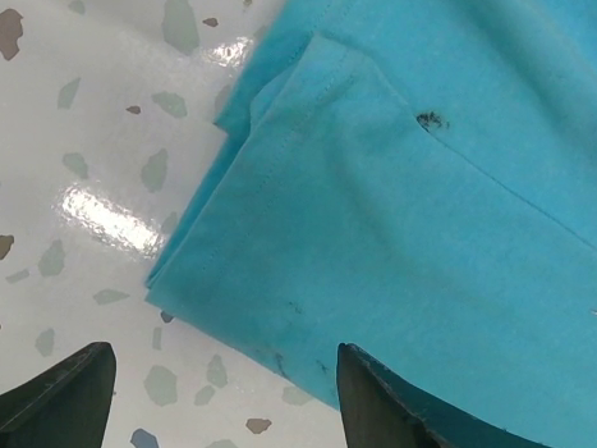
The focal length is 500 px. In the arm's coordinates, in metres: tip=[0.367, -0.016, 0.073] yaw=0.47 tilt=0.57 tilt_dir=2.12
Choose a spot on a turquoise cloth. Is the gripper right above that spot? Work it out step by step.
Turquoise cloth: pixel (426, 192)
Going straight down, the gripper lands at: (236, 291)
Offset right in the picture ≈ 0.073 m
Offset up in the picture ≈ 0.042 m
Picture right, in the arm's axes = (cos(yaw), sin(yaw)) = (cos(0.47), sin(0.47)) = (0.892, 0.453)
Picture up, in the arm's axes = (-sin(yaw), cos(yaw)) = (-0.453, 0.892)
Move = offset right × picture right + offset up × picture up = 0.073 × (0.892, 0.453) + 0.042 × (-0.453, 0.892) = (0.046, 0.071) m
New position = tip + move = (0.367, -0.016) + (0.046, 0.071) = (0.413, 0.055) m
Length of the move = √(0.046² + 0.071²) = 0.085 m
Lined up (within 0.02 m)? 0.085 ≥ 0.02, so no
